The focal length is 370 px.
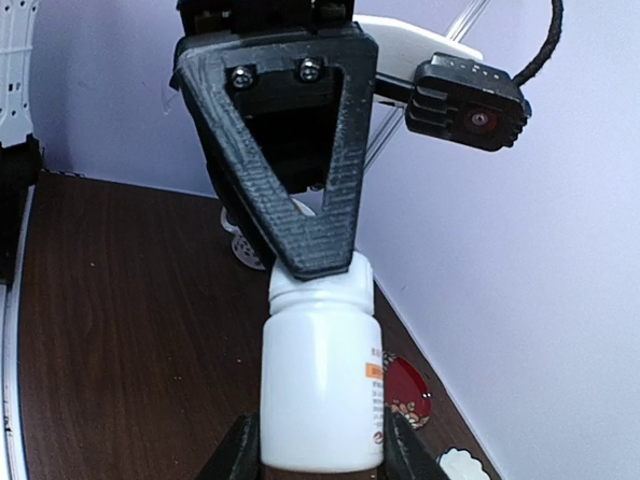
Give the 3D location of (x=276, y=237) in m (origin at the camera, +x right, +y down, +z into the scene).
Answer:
(-0.011, -0.001, 0.090)

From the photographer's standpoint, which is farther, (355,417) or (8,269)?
(8,269)

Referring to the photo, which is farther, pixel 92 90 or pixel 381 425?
pixel 92 90

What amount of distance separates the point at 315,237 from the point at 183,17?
8.9 centimetres

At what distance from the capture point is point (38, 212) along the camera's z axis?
43.5 centimetres

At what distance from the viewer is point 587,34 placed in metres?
0.52

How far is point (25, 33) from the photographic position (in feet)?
0.82

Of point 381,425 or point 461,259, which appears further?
point 461,259

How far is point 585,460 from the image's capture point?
0.46m

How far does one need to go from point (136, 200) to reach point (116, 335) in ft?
0.92

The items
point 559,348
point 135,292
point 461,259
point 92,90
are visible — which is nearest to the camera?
point 135,292

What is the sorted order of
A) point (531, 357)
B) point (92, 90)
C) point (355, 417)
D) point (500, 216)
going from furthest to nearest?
point (500, 216), point (531, 357), point (92, 90), point (355, 417)

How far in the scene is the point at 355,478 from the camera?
0.42 meters

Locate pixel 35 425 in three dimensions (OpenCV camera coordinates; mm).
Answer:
(-283, 187, 254)

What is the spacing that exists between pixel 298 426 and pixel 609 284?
66.1 centimetres

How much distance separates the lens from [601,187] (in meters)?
0.52

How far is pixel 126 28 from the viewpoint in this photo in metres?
0.47

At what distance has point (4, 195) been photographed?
0.35m

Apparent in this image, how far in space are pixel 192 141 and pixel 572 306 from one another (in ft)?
2.58

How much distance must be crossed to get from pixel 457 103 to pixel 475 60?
0.078 ft

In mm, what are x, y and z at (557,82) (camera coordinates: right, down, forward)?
(482, -316, 583)

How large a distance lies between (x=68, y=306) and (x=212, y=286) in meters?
0.23

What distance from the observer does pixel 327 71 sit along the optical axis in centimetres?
10.5
